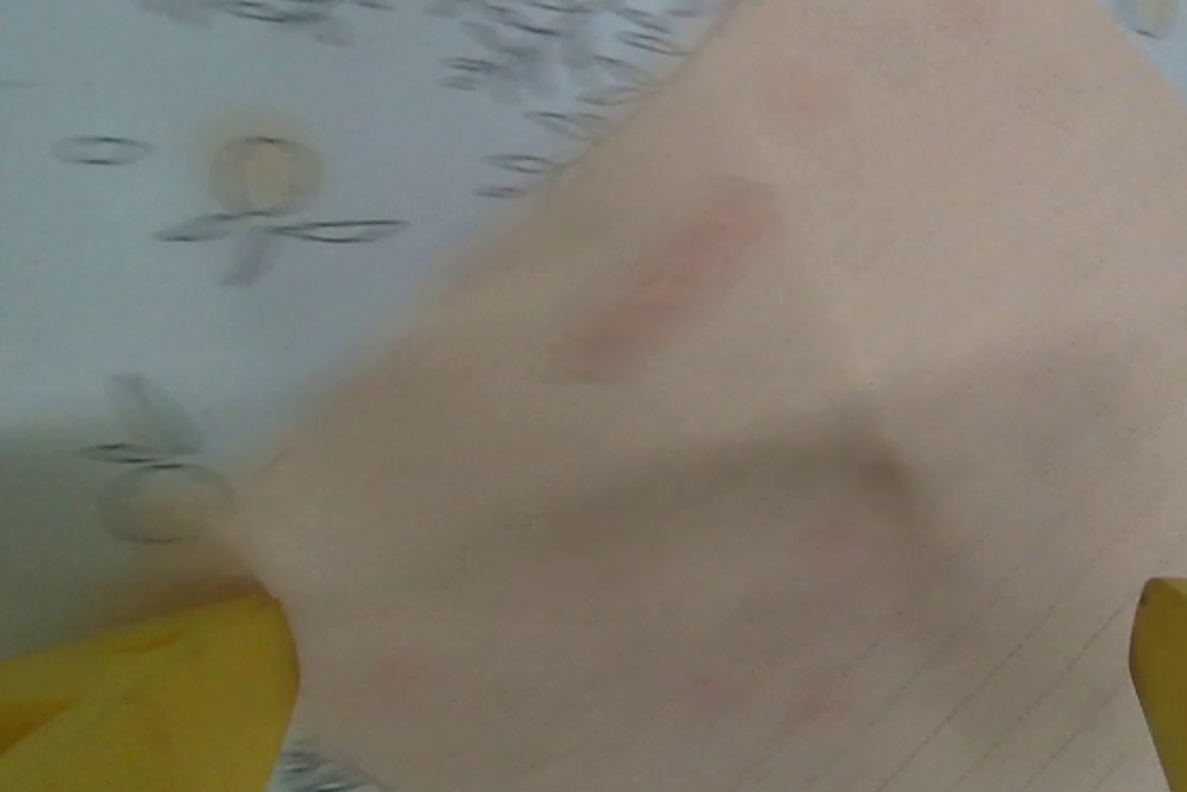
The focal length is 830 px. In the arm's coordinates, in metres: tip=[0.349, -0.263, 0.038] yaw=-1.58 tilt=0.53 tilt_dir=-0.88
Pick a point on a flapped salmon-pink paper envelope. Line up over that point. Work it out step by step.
Flapped salmon-pink paper envelope: pixel (752, 507)
Spot straight below the gripper: (643, 565)
Error right in the image: about 0.016 m
Error up in the image: about 0.006 m
Image right, in the arm's axes = (cos(yaw), sin(yaw)) = (cos(-1.58), sin(-1.58)) = (-0.009, -1.000)
Image up, in the arm's axes = (-sin(yaw), cos(yaw)) = (1.000, -0.009)
Move = error right * image right + error up * image up = 0.016 * (-0.009, -1.000) + 0.006 * (1.000, -0.009) = (0.006, -0.016) m
Goal = tip + move = (0.349, -0.263) + (0.006, -0.016) = (0.355, -0.279) m
Distance to move = sqrt(0.006^2 + (-0.016)^2) = 0.017 m
Lined up to begin with (within 0.02 m)? 0.017 < 0.02, so yes
